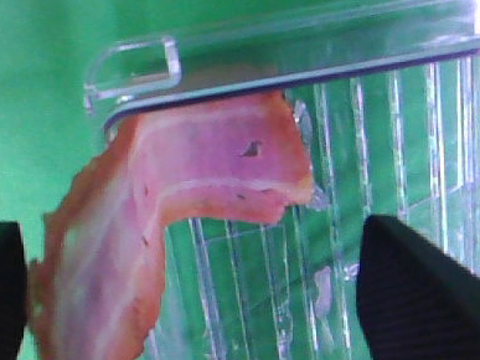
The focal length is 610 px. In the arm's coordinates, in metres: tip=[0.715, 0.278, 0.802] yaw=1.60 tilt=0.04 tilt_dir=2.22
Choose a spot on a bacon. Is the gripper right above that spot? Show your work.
Bacon: pixel (226, 158)
Going straight down, the gripper lands at: (179, 134)
Offset right in the picture: about 0.015 m
Offset up in the picture: about -0.008 m
Picture right, in the arm's axes = (cos(yaw), sin(yaw)) = (cos(1.60), sin(1.60)) = (-0.029, 1.000)
Picture up, in the arm's axes = (-sin(yaw), cos(yaw)) = (-1.000, -0.029)
Move = offset right * picture right + offset up * picture up = 0.015 * (-0.029, 1.000) + (-0.008) * (-1.000, -0.029) = (0.008, 0.015) m
New position = tip + move = (0.715, 0.278) + (0.008, 0.015) = (0.723, 0.293) m
Distance to move = sqrt(0.008^2 + 0.015^2) = 0.017 m
Lined up (within 0.02 m)? 0.017 < 0.02, so yes
